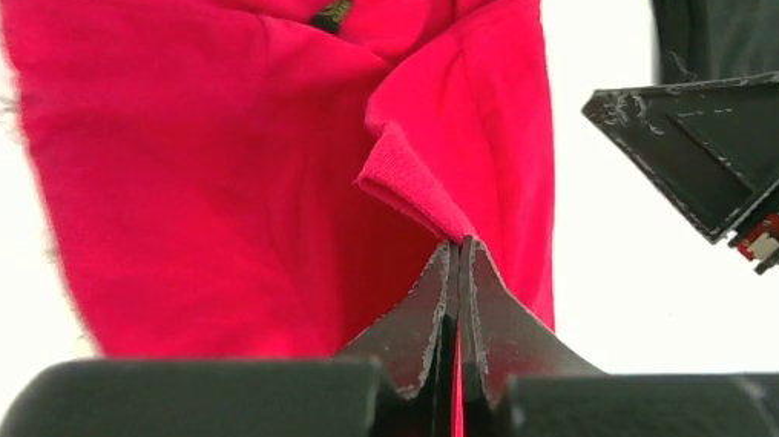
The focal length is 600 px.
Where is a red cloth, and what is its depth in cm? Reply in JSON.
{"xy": [258, 174], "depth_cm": 22.9}
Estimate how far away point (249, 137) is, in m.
0.225
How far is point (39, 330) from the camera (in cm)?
19.2
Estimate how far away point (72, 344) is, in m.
0.198
